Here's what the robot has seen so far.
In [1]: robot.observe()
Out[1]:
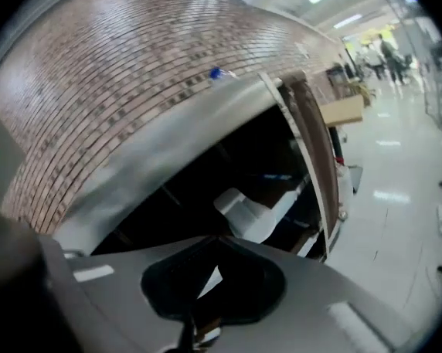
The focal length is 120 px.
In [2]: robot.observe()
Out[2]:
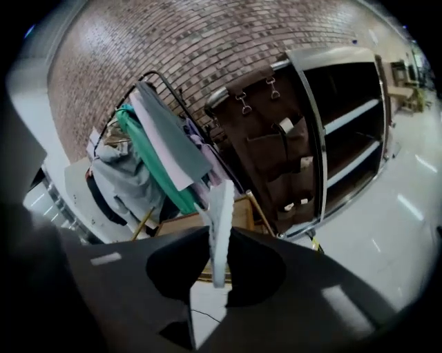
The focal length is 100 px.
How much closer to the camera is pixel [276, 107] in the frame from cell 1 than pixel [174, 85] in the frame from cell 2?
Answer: 35.7 cm
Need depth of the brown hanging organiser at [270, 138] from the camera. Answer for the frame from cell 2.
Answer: 27.7 cm
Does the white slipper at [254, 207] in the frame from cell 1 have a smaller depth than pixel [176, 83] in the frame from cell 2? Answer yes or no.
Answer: yes
